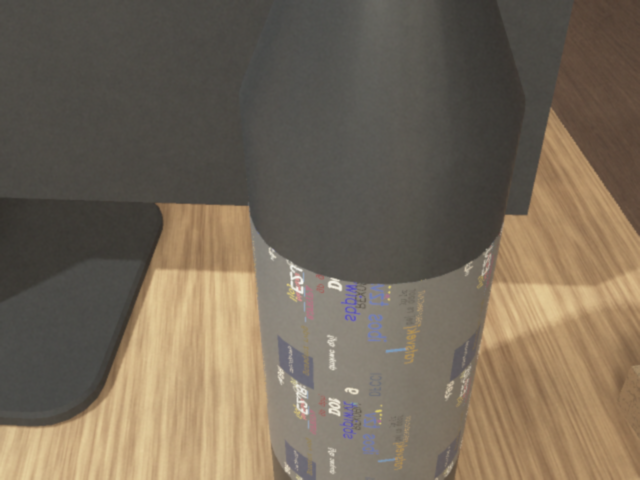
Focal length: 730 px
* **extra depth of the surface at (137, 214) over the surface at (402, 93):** 28.1 cm
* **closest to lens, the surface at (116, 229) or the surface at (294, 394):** the surface at (294, 394)
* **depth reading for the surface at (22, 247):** 42.2 cm
